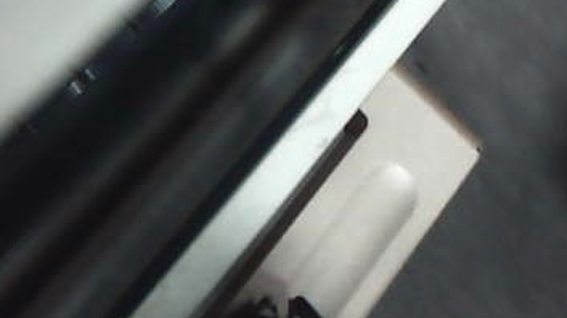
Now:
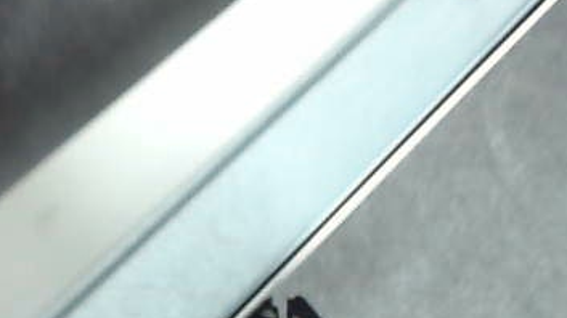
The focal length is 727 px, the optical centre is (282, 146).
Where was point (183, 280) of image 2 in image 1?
out of view
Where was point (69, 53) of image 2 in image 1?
out of view
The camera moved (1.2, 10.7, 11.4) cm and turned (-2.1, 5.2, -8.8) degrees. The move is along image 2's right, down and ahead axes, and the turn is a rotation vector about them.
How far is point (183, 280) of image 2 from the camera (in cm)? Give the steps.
In image 1: out of view, so can't triangulate
Depth ≈ 13.3 cm
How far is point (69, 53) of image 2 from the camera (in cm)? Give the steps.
In image 1: out of view, so can't triangulate
Depth ≈ 19.1 cm
